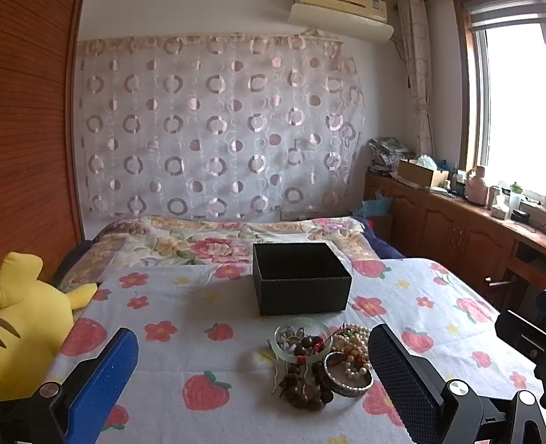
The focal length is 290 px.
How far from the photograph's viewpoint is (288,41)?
1.95 m

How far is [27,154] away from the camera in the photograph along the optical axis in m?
0.70

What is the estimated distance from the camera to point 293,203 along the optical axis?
7.722ft

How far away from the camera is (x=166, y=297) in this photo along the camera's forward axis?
406 millimetres

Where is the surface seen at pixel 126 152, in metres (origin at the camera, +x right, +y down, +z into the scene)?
(-1.108, -0.557, 1.941)

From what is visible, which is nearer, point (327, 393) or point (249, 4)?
point (327, 393)

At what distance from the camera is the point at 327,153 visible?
7.442 ft

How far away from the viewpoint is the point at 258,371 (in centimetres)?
27.9

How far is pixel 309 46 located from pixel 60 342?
94.44 inches

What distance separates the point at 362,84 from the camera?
85.75 inches

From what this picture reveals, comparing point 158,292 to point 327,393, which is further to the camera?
point 158,292

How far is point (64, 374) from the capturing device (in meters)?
0.22

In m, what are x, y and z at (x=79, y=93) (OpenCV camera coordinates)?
(-1.476, -1.056, 1.693)

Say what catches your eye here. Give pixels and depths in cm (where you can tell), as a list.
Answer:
- pale green bangle (303, 335)
- metal bangle (348, 381)
- folded floral quilt (208, 244): 128.5 cm
- yellow plush toy (17, 327): 38.6 cm
- open black box (301, 277)

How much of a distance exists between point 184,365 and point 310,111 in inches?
85.74

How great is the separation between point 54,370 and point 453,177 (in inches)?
88.47

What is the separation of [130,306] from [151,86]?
1991 mm

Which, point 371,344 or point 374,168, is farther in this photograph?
point 374,168
